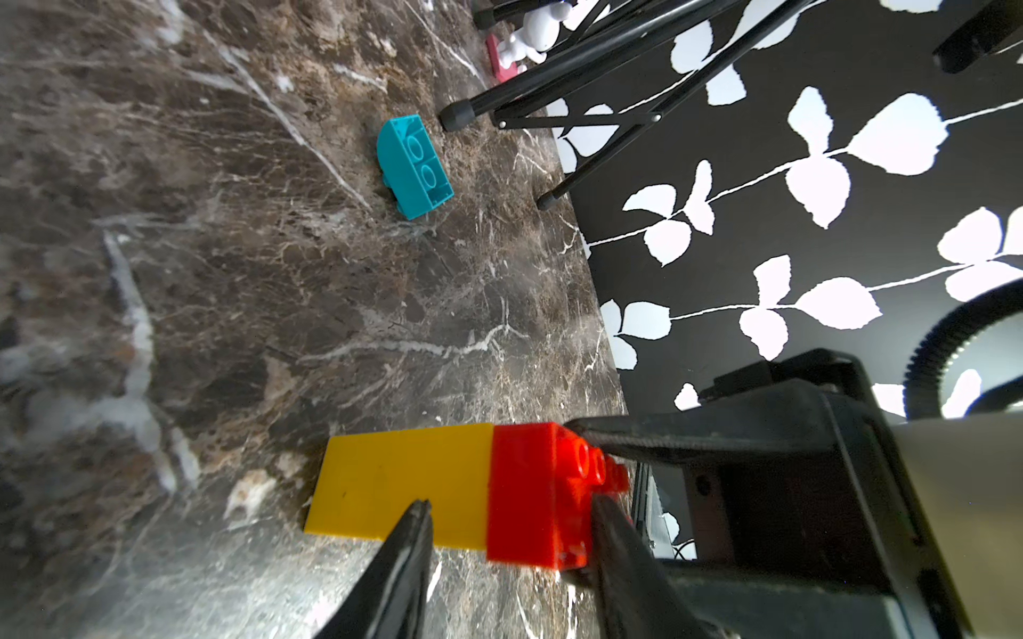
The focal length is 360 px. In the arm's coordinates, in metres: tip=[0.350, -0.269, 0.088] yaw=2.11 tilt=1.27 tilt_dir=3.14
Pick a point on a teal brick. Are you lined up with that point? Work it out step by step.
Teal brick: at (415, 166)
Spot straight below the gripper: (502, 512)
Gap right in the image ≈ 0.010 m, ignoring height (the point only appears left of the landing spot because of the viewpoint)
Gap up in the image ≈ 0.170 m
Image right, in the arm's axes = (cos(yaw), sin(yaw)) = (cos(2.11), sin(2.11)) = (-0.513, 0.858)
Image up, in the arm's axes = (-sin(yaw), cos(yaw)) = (-0.858, -0.513)
Move = gap right · image right + gap up · image up = 0.010 · (-0.513, 0.858) + 0.170 · (-0.858, -0.513) = (-0.151, -0.079) m
Goal = tip + move = (0.350, -0.269) + (-0.151, -0.079) = (0.199, -0.348) m
Length of the move = √((-0.151)² + (-0.079)²) = 0.170 m
Lined up (within 0.02 m)? 0.170 ≥ 0.02, so no
